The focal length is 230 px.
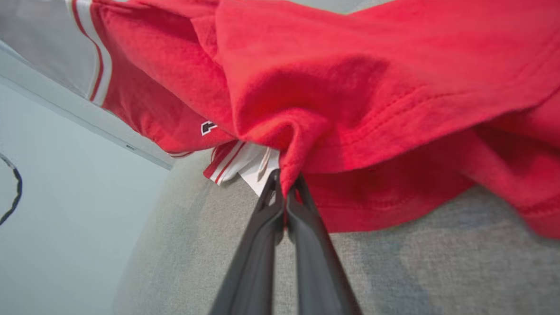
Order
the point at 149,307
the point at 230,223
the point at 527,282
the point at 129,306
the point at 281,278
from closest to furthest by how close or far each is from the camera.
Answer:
the point at 527,282
the point at 281,278
the point at 230,223
the point at 149,307
the point at 129,306

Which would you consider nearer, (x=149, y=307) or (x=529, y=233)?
(x=529, y=233)

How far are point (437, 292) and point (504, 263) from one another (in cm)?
2.8

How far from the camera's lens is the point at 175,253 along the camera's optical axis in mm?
311

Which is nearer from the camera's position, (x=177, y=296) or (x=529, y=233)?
(x=529, y=233)

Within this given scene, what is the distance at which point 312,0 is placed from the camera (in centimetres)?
52.0

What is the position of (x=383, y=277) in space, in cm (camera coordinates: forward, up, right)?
(11.6, -6.0, 5.2)

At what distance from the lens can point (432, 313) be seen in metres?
0.10

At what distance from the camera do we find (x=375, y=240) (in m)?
0.13

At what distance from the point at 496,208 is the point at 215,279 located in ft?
0.70

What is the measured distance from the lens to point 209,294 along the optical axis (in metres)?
0.21

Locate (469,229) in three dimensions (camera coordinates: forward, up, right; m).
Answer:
(0.100, -0.032, 0.083)

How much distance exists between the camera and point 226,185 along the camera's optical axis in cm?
30.0

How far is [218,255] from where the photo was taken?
0.763ft

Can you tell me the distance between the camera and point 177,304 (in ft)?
0.80

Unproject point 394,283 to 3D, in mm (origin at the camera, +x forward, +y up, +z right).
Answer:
(111, -61, 55)

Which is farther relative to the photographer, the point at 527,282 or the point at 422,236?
the point at 422,236

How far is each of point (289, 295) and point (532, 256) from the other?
12.1 centimetres

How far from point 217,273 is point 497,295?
0.663 feet

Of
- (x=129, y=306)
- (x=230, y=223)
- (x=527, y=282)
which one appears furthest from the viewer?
(x=129, y=306)

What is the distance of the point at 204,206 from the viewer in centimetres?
32.0

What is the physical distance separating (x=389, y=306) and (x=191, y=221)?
11.03 inches

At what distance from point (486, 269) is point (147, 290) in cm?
38.0
